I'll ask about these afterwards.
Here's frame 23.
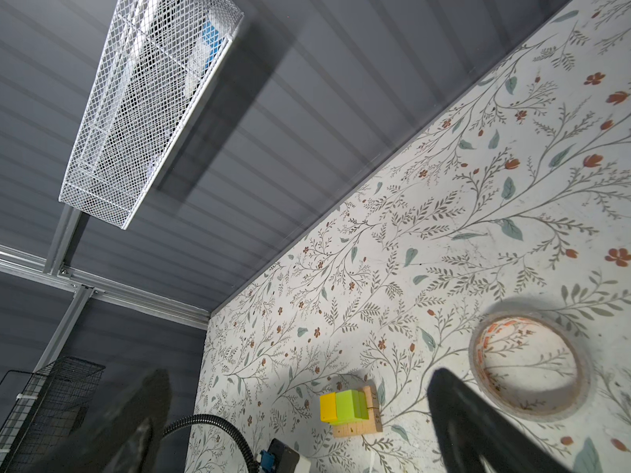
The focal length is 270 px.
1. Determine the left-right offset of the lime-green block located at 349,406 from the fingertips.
right: 66 mm
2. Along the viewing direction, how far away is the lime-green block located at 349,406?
343 mm
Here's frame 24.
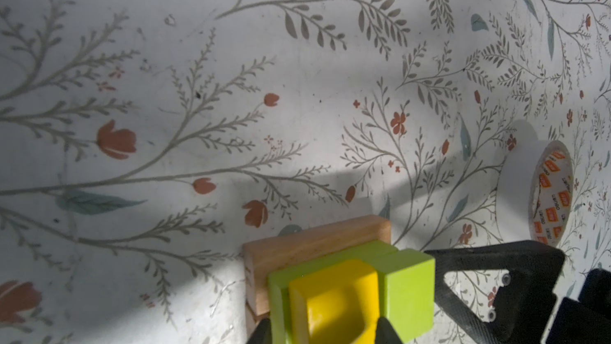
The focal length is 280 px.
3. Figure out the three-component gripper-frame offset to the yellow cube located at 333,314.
right: 5 mm, up: 7 mm and forward: 3 mm
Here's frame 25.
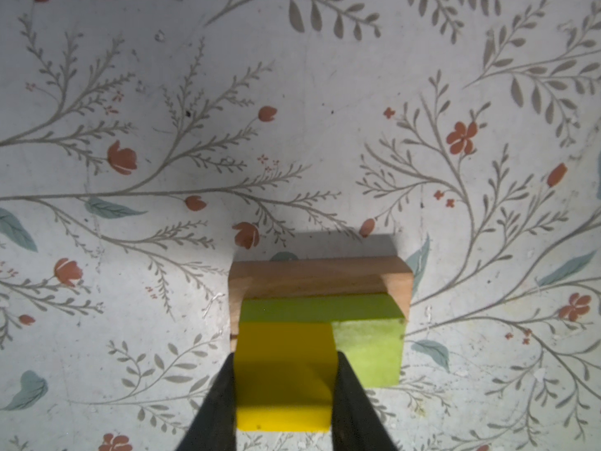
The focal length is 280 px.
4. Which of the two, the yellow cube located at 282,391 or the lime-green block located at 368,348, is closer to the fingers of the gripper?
the yellow cube
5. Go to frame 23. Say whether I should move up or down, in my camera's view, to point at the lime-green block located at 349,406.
down
